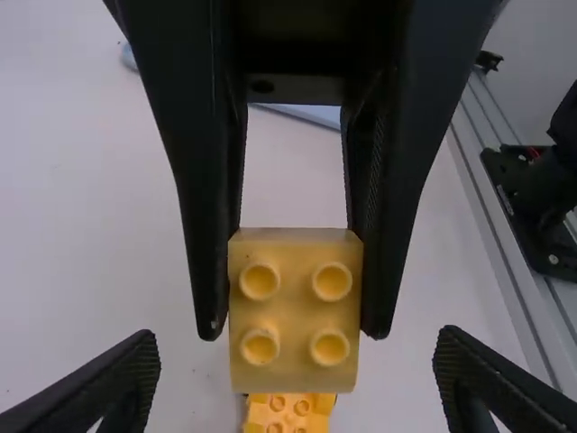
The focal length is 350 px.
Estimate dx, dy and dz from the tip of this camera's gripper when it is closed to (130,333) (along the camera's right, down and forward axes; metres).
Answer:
(-0.117, 0.045, 0.150)

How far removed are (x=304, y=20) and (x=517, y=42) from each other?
2.645ft

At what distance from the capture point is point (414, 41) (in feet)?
0.209

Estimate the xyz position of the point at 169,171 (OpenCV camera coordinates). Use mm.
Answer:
(-128, -48, 353)

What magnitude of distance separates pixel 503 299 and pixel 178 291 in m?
0.331

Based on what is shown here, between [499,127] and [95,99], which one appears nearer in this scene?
[95,99]

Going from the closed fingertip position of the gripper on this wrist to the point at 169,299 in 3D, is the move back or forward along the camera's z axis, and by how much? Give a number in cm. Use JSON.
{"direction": "forward", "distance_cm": 17.3}

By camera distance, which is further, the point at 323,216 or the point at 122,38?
the point at 122,38

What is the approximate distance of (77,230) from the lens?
0.283 meters

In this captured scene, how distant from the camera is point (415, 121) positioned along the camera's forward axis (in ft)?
0.221

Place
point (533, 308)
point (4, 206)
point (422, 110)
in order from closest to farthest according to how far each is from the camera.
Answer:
point (422, 110) → point (4, 206) → point (533, 308)

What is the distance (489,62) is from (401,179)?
78.6 centimetres

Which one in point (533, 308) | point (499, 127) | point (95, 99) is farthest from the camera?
point (499, 127)

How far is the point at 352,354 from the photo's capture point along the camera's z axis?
86mm

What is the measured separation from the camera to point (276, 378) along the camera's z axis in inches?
3.45

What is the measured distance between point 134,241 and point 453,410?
0.271m

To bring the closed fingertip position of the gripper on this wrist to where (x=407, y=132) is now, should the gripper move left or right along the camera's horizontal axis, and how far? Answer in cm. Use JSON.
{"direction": "right", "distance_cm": 2.1}

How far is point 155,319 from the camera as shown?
0.255 meters

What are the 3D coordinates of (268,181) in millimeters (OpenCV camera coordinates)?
(-31, -41, 384)

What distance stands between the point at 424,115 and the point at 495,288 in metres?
0.381

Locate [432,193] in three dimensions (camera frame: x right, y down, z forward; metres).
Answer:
(0.178, -0.035, 0.461)

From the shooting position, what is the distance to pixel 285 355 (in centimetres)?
8.5

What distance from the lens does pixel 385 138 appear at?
0.228 feet

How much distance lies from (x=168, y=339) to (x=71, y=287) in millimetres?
81

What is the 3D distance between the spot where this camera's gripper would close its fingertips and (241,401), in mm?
172

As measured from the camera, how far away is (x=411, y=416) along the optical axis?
0.264m

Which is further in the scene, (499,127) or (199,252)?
(499,127)
